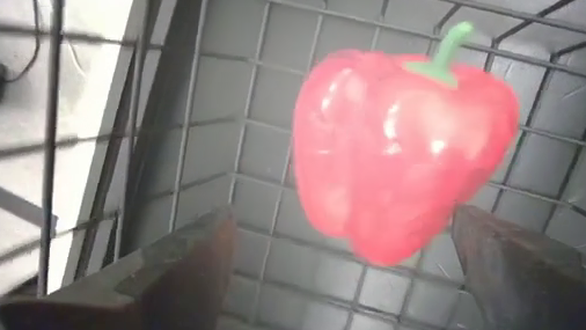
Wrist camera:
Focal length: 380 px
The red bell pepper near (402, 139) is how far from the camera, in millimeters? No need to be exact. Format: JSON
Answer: {"answer_mm": 98}
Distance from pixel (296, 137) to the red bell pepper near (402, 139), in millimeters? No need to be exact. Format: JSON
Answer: {"answer_mm": 37}
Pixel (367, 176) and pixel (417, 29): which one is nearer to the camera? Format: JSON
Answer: {"answer": "pixel (367, 176)"}
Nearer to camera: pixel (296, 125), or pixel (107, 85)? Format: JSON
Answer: {"answer": "pixel (296, 125)"}
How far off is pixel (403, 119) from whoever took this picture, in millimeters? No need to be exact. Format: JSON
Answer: {"answer_mm": 97}
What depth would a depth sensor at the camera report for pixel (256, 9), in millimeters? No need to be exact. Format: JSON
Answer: {"answer_mm": 168}
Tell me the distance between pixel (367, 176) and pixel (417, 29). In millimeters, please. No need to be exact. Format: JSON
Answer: {"answer_mm": 83}
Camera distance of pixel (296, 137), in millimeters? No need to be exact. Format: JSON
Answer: {"answer_mm": 122}
